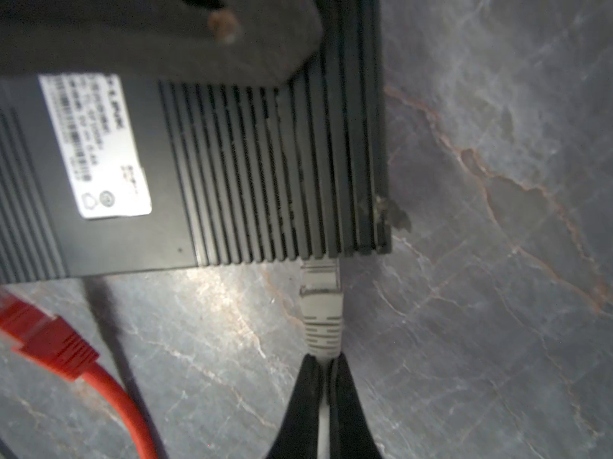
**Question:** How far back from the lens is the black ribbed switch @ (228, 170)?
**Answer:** 6.2 centimetres

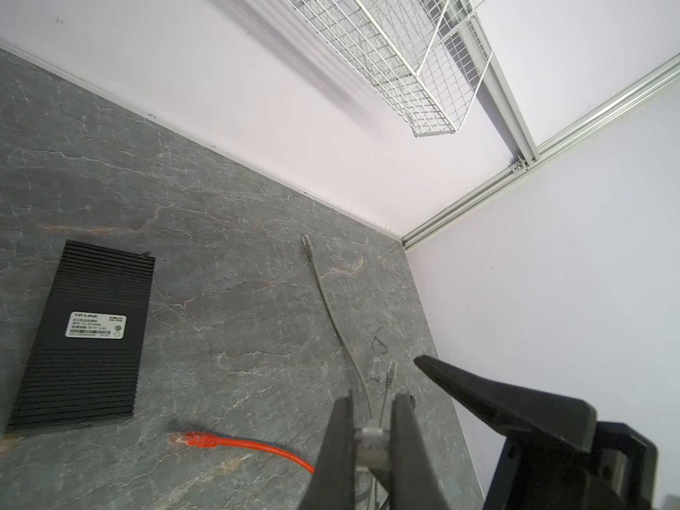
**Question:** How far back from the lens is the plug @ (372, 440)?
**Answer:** 8.0 centimetres

